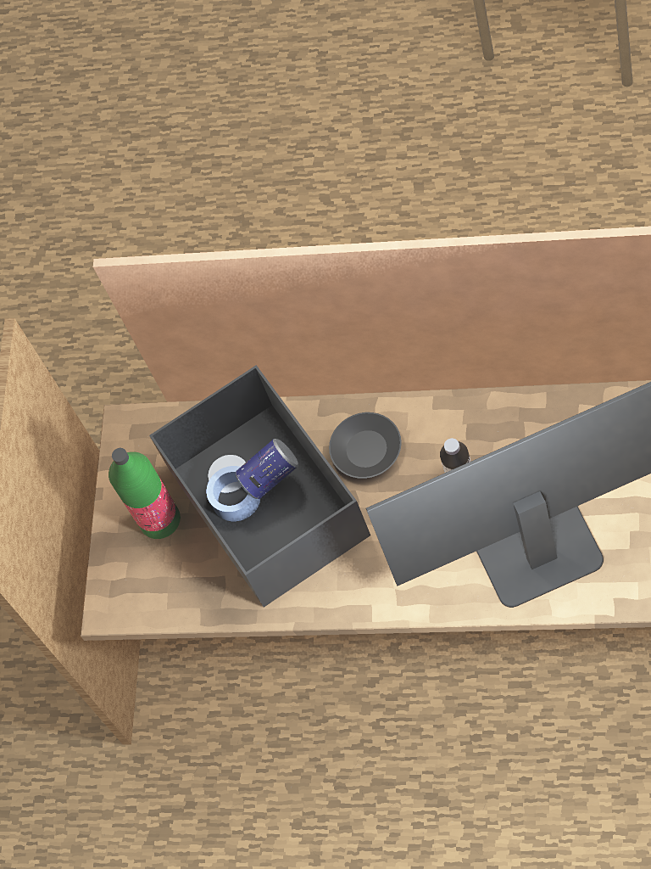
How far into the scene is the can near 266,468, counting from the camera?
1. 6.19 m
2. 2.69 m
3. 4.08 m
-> 3. 4.08 m
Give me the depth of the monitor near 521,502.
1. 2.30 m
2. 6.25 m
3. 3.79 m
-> 3. 3.79 m
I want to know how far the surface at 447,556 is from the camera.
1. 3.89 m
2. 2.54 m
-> 1. 3.89 m
